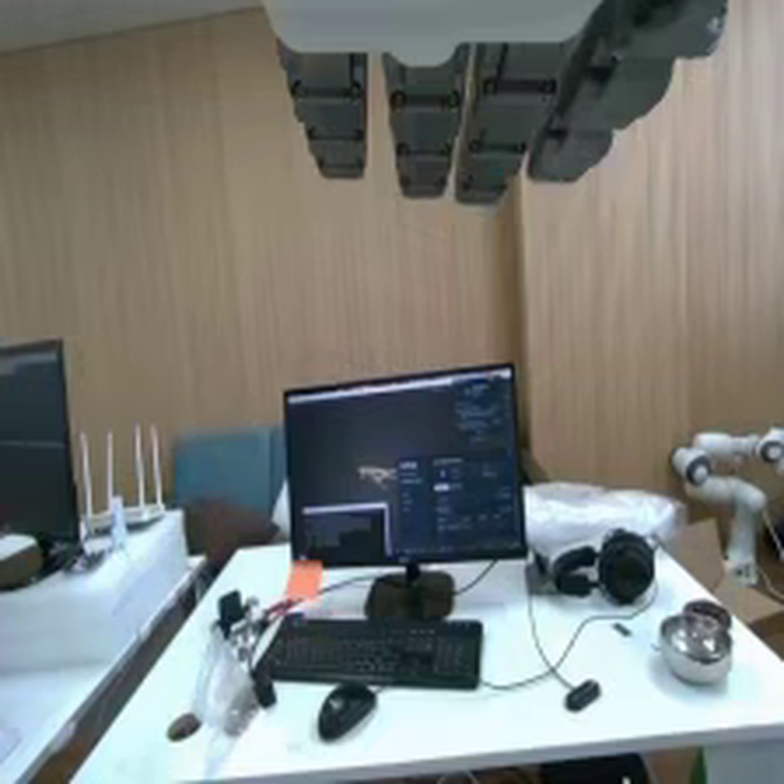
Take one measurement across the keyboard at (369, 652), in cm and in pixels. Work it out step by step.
Actual size ≈ 43.7 cm
Edge pixels: (268, 650), (477, 655)
Size in the image = √((477 - 268)² + (655 - 650)²) = 209 px
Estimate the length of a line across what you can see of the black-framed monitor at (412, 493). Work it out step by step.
Actual size ≈ 53.4 cm
Edge pixels: (292, 502), (519, 486)
Size in the image = √((519 - 292)² + (502 - 486)²) = 228 px
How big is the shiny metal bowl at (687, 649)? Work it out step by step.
Actual size ≈ 10.6 cm
Edge pixels: (663, 649), (729, 649)
Size in the image = 729 - 663 = 66 px
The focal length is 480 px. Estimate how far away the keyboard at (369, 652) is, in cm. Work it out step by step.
Distance from the camera = focal length × actual size / size in the image = 480 × 43.7 / 209 = 100.4 cm
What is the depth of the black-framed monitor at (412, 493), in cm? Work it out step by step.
Distance from the camera = focal length × actual size / size in the image = 480 × 53.4 / 228 = 112.4 cm
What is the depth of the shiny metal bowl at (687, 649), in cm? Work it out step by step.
Distance from the camera = focal length × actual size / size in the image = 480 × 10.6 / 66 = 77.1 cm
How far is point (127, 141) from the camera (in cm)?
281.6
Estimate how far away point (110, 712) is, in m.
1.052
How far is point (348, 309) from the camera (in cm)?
282.7
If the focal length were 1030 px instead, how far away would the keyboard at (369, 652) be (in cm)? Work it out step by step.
Distance from the camera = focal length × actual size / size in the image = 1030 × 43.7 / 209 = 215.4 cm
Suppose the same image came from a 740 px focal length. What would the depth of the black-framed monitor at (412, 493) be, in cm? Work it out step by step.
Distance from the camera = focal length × actual size / size in the image = 740 × 53.4 / 228 = 173.3 cm
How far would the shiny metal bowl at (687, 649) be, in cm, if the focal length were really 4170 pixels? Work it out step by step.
Distance from the camera = focal length × actual size / size in the image = 4170 × 10.6 / 66 = 669.7 cm
